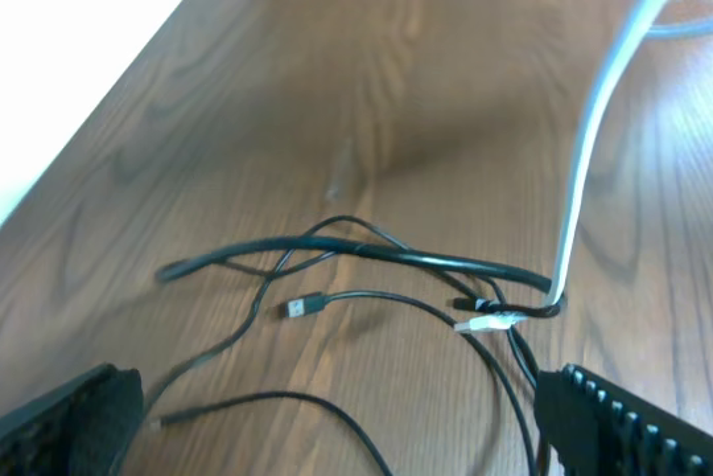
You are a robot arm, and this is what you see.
How far away does the small plug seen at column 309, row 303 sit from the point where this was shot? Answer in cm. Digits only.
34.8

Quick one: is the small plug seen at column 309, row 303 leftward of the tool tip? (yes/no)
Yes.

